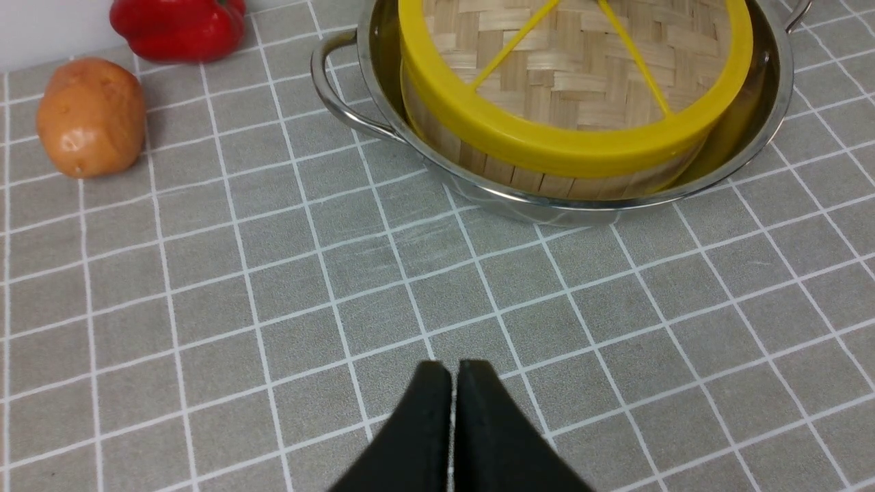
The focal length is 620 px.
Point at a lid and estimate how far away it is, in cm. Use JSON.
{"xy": [582, 86], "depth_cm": 35.6}
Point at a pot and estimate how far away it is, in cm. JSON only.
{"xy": [746, 128], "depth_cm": 38.3}
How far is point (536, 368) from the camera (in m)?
0.365
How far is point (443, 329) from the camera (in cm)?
37.5
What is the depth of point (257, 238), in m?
0.403
